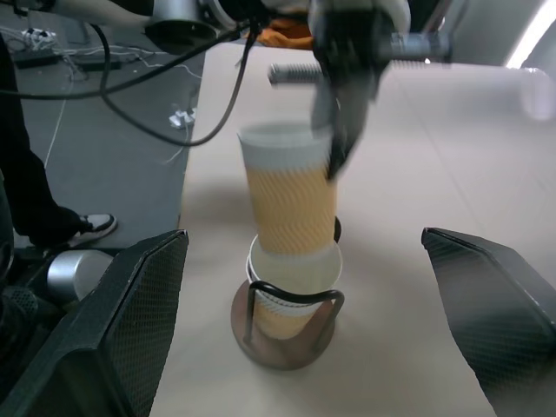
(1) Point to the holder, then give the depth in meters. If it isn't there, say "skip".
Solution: (282, 334), 0.312 meters
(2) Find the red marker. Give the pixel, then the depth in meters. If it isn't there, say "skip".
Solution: skip
